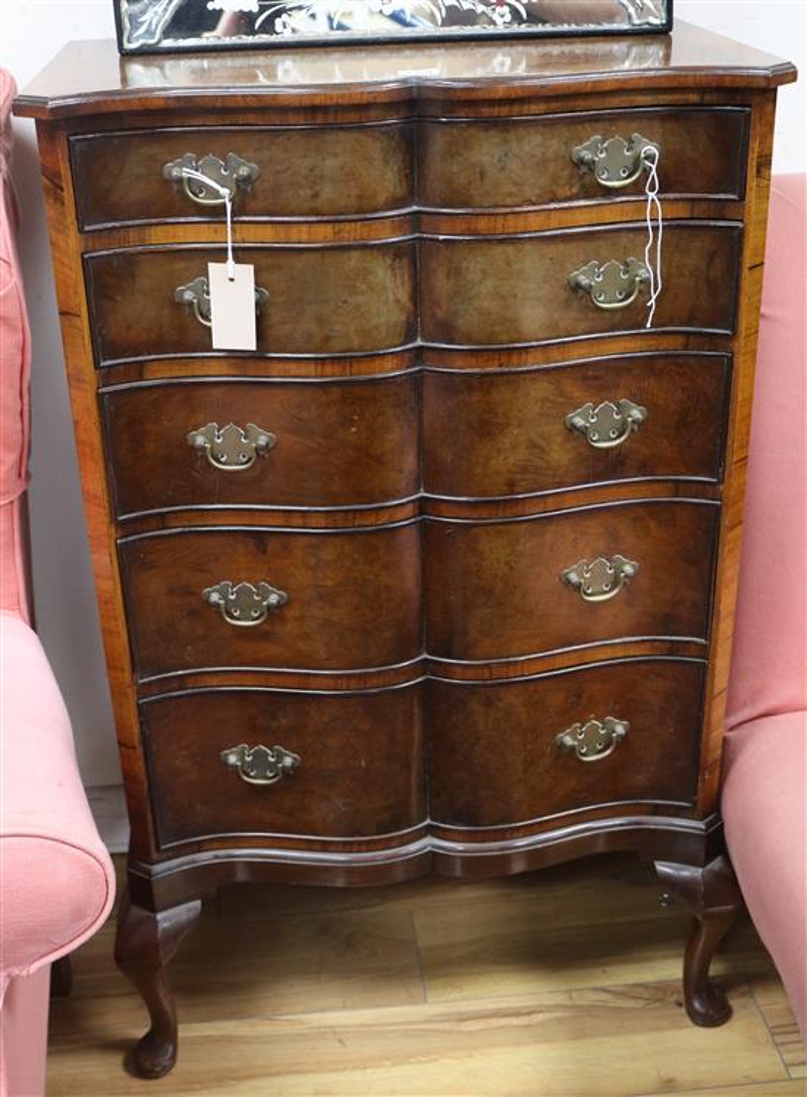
[INFO] the bottom drawer at (294, 785) observed depth (metres): 2.02
[INFO] the paper price tag maximum length (metres): 0.08
[INFO] breadth of the walnut chest of drawers at (414, 459) (metres): 0.60
[INFO] the paper price tag width estimate (metres): 0.04
